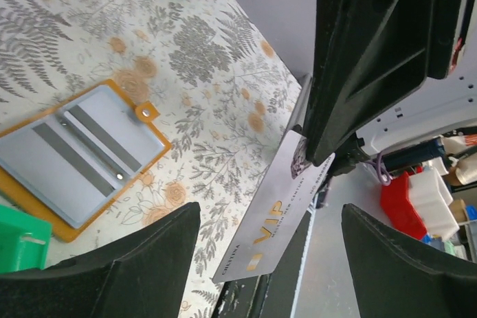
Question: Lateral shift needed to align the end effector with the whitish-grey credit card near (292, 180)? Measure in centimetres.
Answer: 1.1 cm right.

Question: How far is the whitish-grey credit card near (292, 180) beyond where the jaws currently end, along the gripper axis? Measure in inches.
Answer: 0.5 in.

